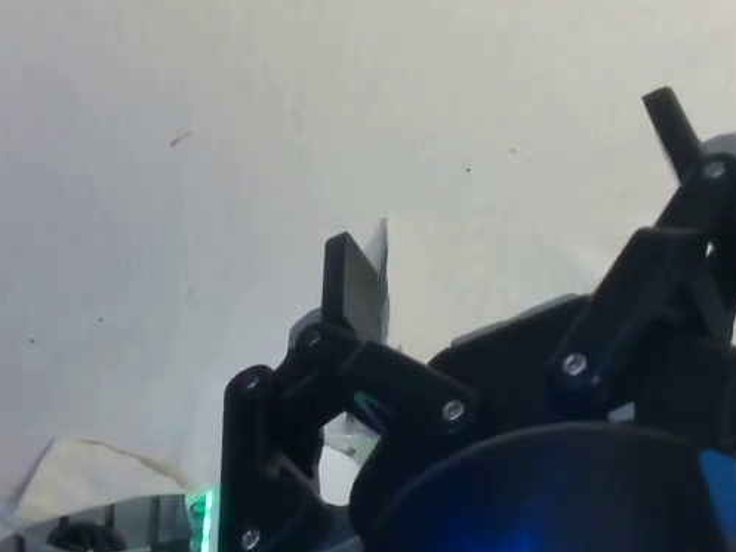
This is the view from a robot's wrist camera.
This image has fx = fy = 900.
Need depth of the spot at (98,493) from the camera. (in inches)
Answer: 32 in
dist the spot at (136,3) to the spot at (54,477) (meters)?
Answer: 0.44 m
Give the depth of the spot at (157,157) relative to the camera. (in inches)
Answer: 25 in
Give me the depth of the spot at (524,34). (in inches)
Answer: 23 in
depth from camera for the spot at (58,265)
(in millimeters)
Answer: 672 mm
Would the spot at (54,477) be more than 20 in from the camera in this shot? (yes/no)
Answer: yes
